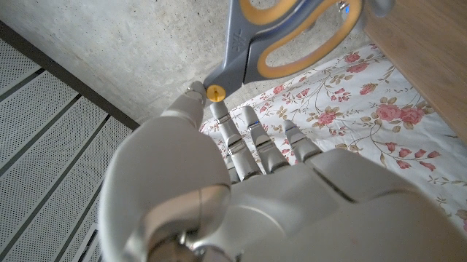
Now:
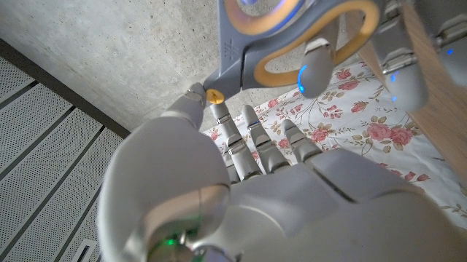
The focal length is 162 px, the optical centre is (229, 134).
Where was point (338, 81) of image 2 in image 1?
[346, 64]
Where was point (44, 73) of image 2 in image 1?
[50, 60]
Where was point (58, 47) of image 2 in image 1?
[63, 34]
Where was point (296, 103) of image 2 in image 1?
[303, 88]
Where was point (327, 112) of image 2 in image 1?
[334, 95]
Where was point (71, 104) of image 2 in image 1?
[76, 92]
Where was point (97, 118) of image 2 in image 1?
[102, 107]
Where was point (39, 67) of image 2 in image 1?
[44, 54]
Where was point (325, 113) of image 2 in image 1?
[333, 96]
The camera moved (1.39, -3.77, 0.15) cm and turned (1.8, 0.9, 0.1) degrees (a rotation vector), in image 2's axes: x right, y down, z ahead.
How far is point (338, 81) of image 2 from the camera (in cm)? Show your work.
In image 1: (346, 64)
Lens distortion: small, but non-square pixels can throw off triangulation
Depth ≈ 66.9 cm
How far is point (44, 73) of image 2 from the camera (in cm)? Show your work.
In image 1: (50, 60)
Lens distortion: small, but non-square pixels can throw off triangulation
Depth ≈ 100.0 cm
